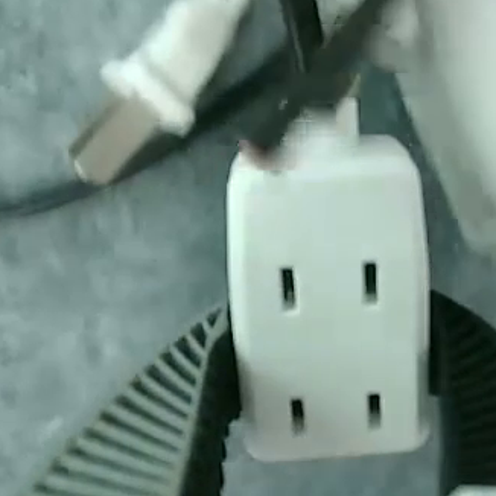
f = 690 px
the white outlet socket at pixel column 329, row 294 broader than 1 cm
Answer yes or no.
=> yes
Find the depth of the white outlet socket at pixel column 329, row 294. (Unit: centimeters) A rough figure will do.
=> Roughly 10 cm from the viewpoint.
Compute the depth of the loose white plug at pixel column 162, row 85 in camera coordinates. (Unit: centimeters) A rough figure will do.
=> Somewhere near 10 cm.
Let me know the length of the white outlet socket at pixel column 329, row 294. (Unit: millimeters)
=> Somewhere around 52 mm.
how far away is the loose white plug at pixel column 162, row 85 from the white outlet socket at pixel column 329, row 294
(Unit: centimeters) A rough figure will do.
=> About 4 cm apart.
